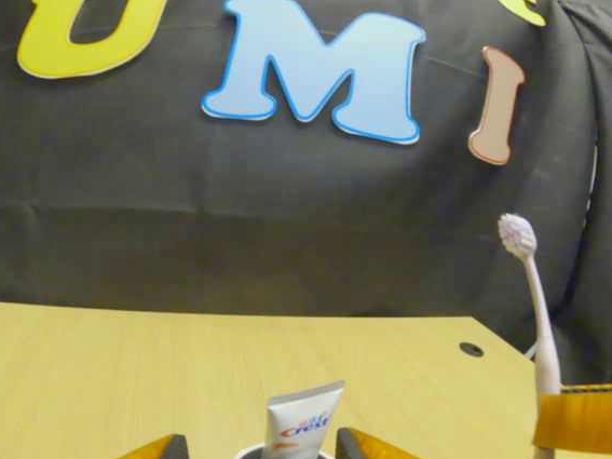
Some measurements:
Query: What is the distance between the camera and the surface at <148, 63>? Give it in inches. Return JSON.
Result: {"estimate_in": 20}
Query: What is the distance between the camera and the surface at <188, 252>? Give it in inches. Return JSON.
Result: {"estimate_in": 24}
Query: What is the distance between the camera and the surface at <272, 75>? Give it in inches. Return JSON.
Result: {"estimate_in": 23}
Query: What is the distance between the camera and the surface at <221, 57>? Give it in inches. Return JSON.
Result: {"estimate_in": 22}
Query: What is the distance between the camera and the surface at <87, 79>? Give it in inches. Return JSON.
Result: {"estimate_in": 19}
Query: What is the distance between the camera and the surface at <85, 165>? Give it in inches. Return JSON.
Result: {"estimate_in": 20}
